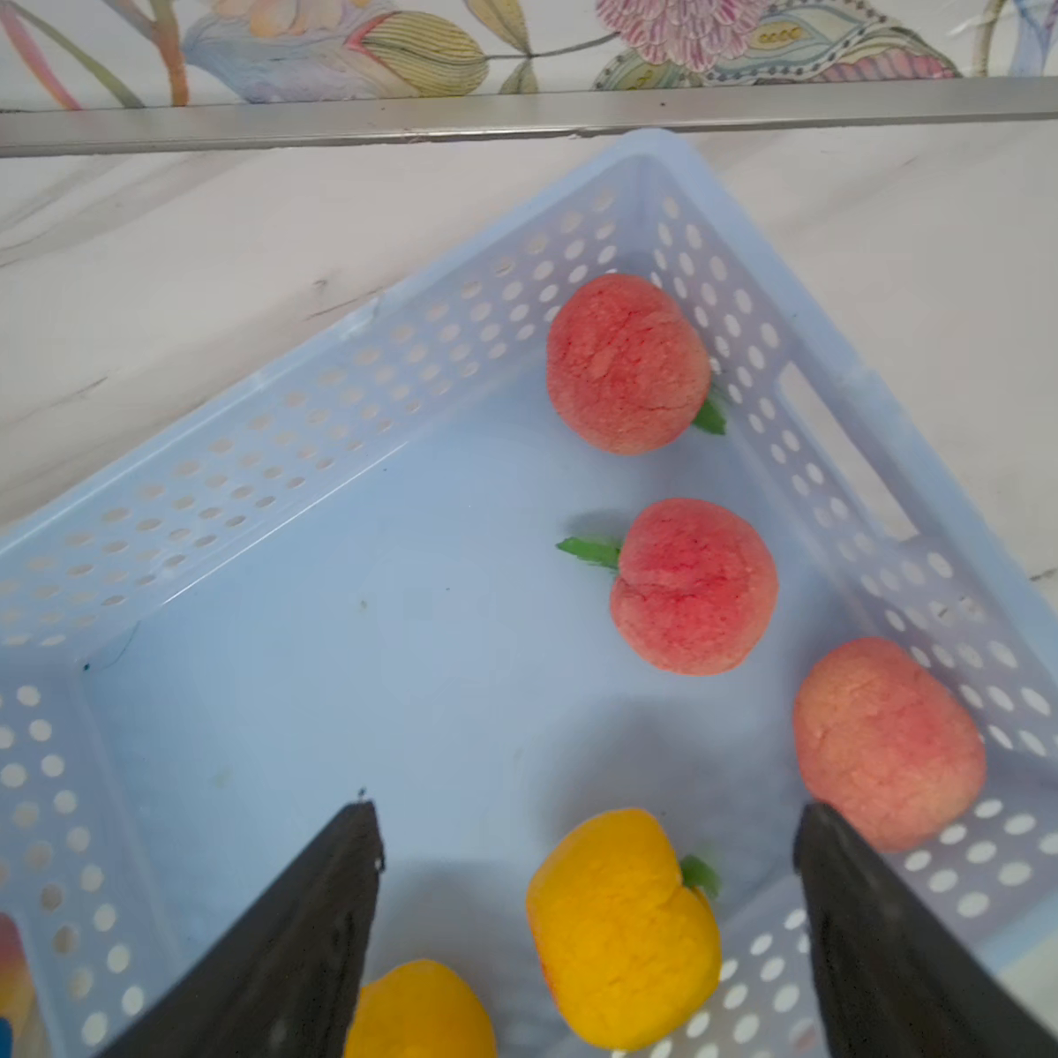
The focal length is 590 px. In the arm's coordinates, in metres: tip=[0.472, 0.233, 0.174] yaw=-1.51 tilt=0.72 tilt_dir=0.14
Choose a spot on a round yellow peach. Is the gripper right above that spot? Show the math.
Round yellow peach: at (620, 925)
Going straight down, the gripper lands at: (611, 740)
Error right in the picture ≈ 0.004 m
Error up in the picture ≈ -0.044 m
Picture right, in the arm's axes = (cos(yaw), sin(yaw)) = (cos(-1.51), sin(-1.51)) = (0.061, -0.998)
Picture up, in the arm's axes = (-sin(yaw), cos(yaw)) = (0.998, 0.061)
Move = error right × picture right + error up × picture up = 0.004 × (0.061, -0.998) + (-0.044) × (0.998, 0.061) = (-0.044, -0.007) m
New position = tip + move = (0.472, 0.233) + (-0.044, -0.007) = (0.428, 0.226) m
Distance to move = √((-0.044)² + (-0.007)²) = 0.045 m
Lined up (within 0.02 m)? 0.045 ≥ 0.02, so no
